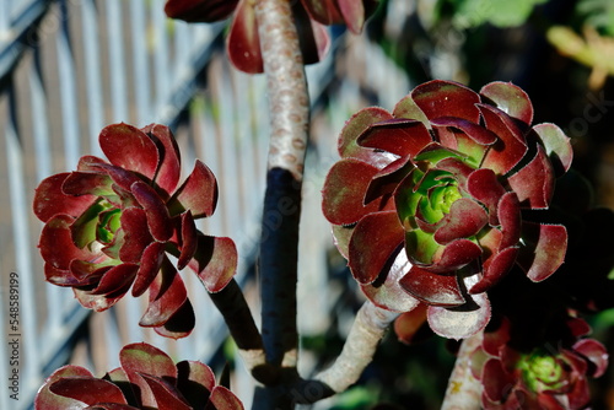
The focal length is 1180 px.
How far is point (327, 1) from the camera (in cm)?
81.3
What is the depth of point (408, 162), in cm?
63.1
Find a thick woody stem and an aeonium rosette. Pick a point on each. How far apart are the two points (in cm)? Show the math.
Thick woody stem: pixel (357, 348), depth ≈ 70.7 cm
Aeonium rosette: pixel (446, 200), depth ≈ 65.8 cm
Difference across the image ≈ 10.0 cm
Depth difference = 70.7 − 65.8 = 4.9 cm
Total distance = √(difference across the image² + depth difference²) = √(10.0² + 4.9²) = 11.1 cm
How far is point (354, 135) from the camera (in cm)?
65.1
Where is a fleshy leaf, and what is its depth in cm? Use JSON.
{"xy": [373, 244], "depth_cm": 63.5}
